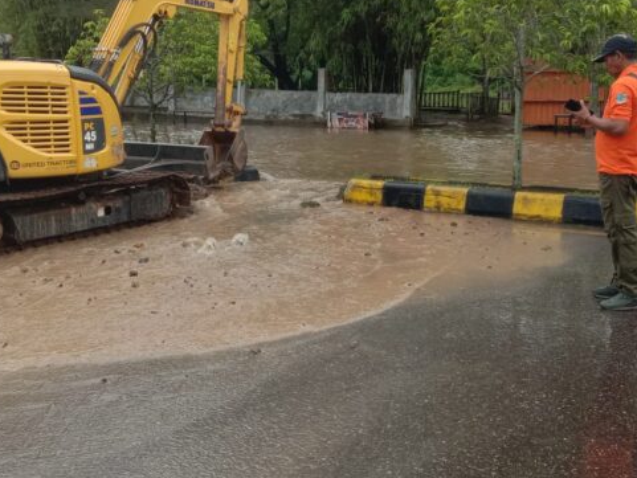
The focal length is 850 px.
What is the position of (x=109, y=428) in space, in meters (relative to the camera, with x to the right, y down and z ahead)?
(-0.99, 0.90, 4.13)

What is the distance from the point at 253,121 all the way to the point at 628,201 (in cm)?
2265

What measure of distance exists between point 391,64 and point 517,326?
2268 cm

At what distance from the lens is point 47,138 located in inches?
318

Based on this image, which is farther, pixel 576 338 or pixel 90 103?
pixel 90 103

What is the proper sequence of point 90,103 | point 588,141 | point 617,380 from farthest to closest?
point 588,141
point 90,103
point 617,380

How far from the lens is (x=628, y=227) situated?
593 cm

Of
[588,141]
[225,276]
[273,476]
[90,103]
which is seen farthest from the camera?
[588,141]

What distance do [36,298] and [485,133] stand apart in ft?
61.4

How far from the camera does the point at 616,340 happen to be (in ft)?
17.2

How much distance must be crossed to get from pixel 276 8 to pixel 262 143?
7.26 metres

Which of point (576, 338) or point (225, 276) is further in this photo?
point (225, 276)

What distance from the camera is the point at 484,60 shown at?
35.3ft

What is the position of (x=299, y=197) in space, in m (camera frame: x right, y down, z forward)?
(-0.23, -0.53, 10.95)

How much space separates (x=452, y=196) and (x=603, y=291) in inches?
152

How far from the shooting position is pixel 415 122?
2632cm

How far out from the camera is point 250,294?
6.39 m

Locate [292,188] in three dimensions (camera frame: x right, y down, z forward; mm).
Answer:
(-359, -693, 11709)

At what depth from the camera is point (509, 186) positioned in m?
10.8

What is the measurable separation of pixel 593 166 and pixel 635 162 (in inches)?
394

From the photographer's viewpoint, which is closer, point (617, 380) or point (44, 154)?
point (617, 380)

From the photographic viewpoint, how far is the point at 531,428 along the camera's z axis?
4.00 m

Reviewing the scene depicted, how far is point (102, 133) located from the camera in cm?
867
